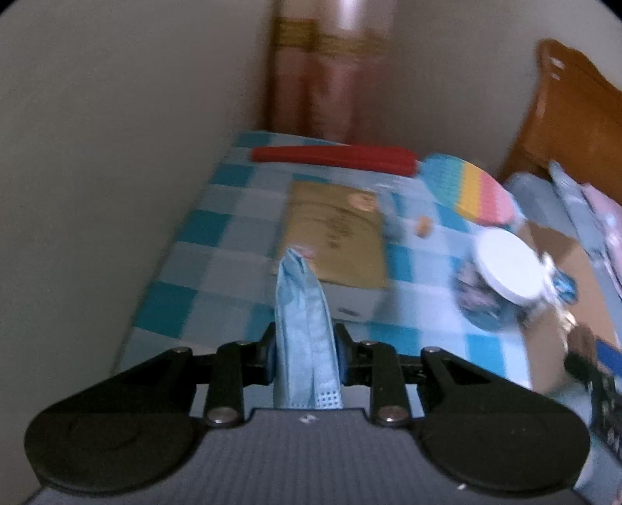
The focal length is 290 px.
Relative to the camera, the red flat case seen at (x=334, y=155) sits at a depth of 441 mm.
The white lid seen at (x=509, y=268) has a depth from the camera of 246 mm.
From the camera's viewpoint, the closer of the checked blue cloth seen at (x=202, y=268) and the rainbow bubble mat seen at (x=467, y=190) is the checked blue cloth.
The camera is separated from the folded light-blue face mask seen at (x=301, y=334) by 126 mm.
